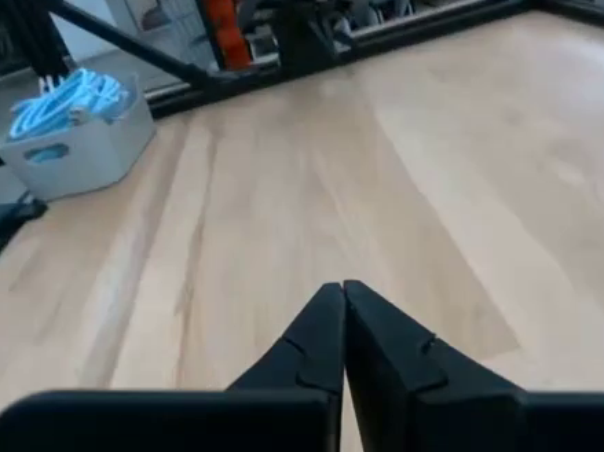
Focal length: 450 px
Q: point (438, 213) further from lens than point (315, 22)
Yes or no?
A: No
Q: What's the straight distance from point (438, 213) over to point (315, 22)? [cm]
A: 36.7 cm
Q: What's the depth of point (50, 249) in this frame? [cm]
A: 44.0 cm
Q: How far back from the lens is point (505, 374)? [cm]
A: 21.3 cm
Q: Which is the more distant of point (51, 142) and point (403, 283)?
A: Point (51, 142)
Q: Tell me the distance from the viewpoint to point (552, 131). [cm]
A: 37.9 cm
Q: Give me the direct distance from point (505, 374) to point (552, 131). [cm]
A: 25.4 cm
Q: dist point (403, 283) to point (51, 142)? [cm]
A: 43.0 cm
